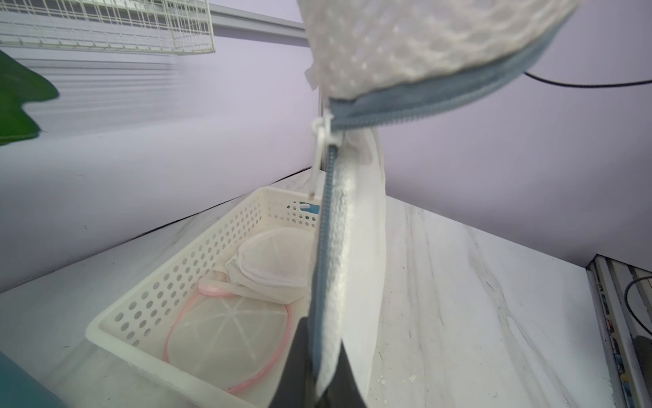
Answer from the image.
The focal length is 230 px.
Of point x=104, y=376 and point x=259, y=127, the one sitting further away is point x=259, y=127.
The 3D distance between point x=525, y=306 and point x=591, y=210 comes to 27.4 cm.
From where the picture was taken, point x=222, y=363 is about 26.7 cm away.
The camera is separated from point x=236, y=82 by 53.1 cm.
